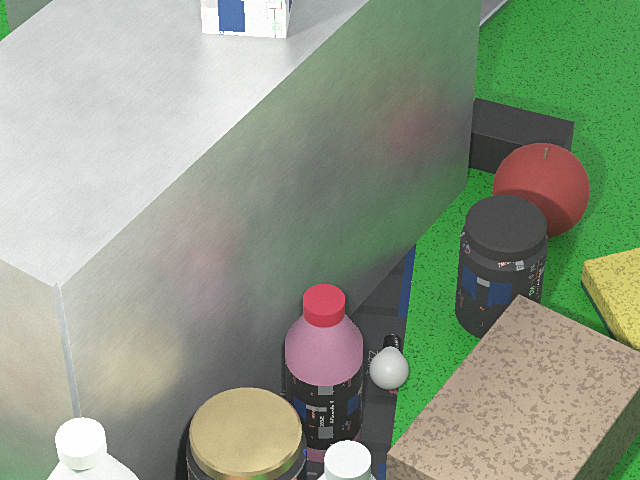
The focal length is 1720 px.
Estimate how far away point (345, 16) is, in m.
1.180
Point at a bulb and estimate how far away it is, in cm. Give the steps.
Location: (389, 365)
Opposite edges: (369, 368), (403, 358)
Size in pixels = √((403 − 369)² + (368 − 358)²) = 35 px
True size ≈ 2.8 cm
Distance = focal length × true size ÷ size in pixels = 1720 × 2.8 ÷ 35 = 137.6 cm
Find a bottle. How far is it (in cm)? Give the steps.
Location: (325, 371)
Opposite edges: (285, 373), (362, 373)
Size in pixels = 362 − 285 = 77 px
True size ≈ 5.6 cm
Distance = focal length × true size ÷ size in pixels = 1720 × 5.6 ÷ 77 = 125.1 cm
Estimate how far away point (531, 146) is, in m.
1.443
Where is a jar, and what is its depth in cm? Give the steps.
Location: (499, 260)
Opposite edges: (497, 319), (507, 195)
Size in pixels = √((507 − 497)² + (319 − 195)²) = 124 px
True size ≈ 9.9 cm
Distance = focal length × true size ÷ size in pixels = 1720 × 9.9 ÷ 124 = 137.3 cm
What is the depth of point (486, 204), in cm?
134.1
